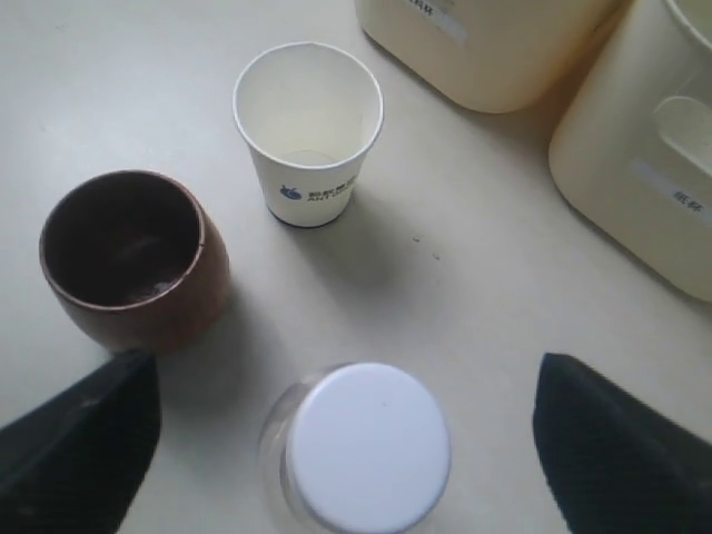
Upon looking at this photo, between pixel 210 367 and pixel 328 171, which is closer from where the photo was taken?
pixel 328 171

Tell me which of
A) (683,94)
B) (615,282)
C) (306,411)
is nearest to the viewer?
(306,411)

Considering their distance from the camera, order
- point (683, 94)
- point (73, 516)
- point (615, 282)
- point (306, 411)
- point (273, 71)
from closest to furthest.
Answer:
point (73, 516) → point (306, 411) → point (683, 94) → point (273, 71) → point (615, 282)

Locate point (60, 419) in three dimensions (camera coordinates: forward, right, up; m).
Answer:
(0.085, -0.045, -0.027)

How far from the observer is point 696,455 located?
0.079m

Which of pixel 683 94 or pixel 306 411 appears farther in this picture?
pixel 683 94

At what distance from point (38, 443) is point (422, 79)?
13.69 inches

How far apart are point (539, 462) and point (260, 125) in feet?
0.743

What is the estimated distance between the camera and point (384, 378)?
0.139 metres

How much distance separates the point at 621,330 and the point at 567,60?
16.3 cm

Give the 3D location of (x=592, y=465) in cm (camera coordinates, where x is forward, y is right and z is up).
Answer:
(9.3, 4.0, -3.7)

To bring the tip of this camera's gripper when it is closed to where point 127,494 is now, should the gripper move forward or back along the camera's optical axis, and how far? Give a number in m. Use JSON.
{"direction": "back", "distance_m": 0.021}

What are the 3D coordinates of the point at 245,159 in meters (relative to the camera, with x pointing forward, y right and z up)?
(0.340, -0.068, 0.052)

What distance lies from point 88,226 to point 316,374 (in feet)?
0.431

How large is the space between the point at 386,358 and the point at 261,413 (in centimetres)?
7.0

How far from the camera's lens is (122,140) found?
33.7 centimetres

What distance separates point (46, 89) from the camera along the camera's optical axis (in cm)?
34.9

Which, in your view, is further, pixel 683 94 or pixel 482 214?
pixel 482 214

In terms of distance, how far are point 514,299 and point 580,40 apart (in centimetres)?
15.3

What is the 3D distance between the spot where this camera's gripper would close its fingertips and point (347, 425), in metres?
0.017

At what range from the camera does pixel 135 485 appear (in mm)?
102

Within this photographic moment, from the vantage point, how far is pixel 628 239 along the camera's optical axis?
32.5cm

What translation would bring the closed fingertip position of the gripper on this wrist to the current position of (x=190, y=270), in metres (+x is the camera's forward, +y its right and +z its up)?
(0.104, -0.066, 0.021)

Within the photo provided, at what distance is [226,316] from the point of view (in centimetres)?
29.6

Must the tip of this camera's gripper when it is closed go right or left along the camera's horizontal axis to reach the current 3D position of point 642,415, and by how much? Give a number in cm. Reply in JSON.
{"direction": "right", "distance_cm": 4.8}

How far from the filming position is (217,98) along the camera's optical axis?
0.358m

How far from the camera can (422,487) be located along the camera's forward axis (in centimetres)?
12.7
